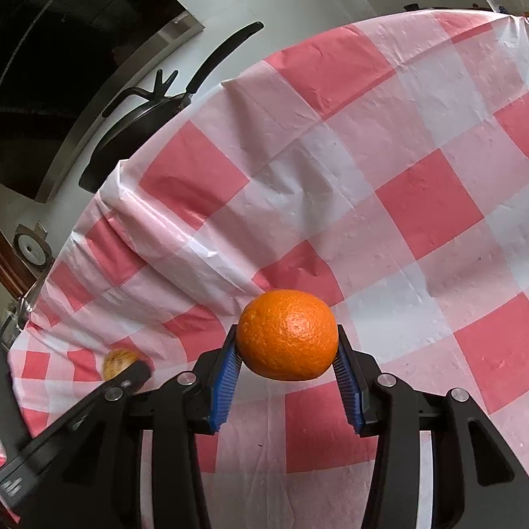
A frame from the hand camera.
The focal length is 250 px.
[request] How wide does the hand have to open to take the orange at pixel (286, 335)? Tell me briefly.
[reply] 1.6 inches
